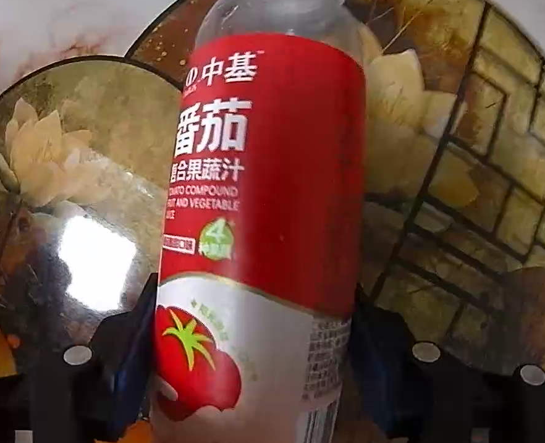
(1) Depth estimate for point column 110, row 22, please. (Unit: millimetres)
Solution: 143 millimetres from the camera.
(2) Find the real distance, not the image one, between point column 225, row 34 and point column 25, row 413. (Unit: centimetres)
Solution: That's roughly 11.2 centimetres.
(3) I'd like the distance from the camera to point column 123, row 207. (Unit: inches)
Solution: 5.6 inches, roughly.
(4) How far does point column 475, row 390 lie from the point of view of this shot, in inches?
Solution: I'd say 3.0 inches.
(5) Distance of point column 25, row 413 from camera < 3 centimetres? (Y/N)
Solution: N
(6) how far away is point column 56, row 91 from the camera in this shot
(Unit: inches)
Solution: Around 5.6 inches.
